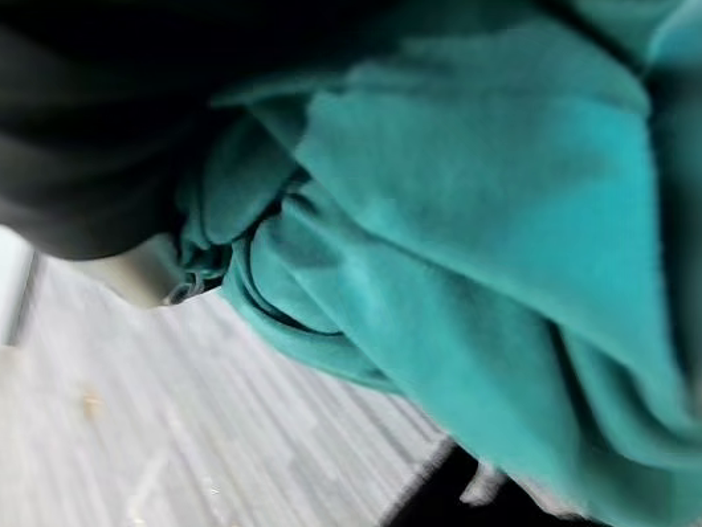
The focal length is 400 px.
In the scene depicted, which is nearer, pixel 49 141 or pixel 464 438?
pixel 49 141

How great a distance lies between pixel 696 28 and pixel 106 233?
0.116 meters

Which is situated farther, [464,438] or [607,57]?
[464,438]

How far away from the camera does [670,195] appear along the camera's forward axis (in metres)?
0.057

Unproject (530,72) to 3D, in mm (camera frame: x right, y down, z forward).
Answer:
(30, -32, 70)

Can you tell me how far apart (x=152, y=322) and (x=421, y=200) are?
3.876 ft

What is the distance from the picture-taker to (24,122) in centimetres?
5.7

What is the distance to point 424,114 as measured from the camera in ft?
0.256

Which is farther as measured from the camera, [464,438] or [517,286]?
[464,438]

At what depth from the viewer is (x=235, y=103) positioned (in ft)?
0.228

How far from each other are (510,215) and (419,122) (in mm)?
28

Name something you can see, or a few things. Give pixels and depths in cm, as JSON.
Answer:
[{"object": "teal cloth", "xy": [484, 249], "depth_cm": 5.9}]

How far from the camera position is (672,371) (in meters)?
0.057

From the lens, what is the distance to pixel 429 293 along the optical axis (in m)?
0.068

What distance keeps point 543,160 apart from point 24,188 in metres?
0.085

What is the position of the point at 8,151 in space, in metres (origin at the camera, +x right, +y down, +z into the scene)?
(-0.053, -0.017, 0.060)

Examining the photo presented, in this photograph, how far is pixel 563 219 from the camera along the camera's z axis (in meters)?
0.058

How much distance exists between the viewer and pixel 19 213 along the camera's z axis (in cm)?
7.0
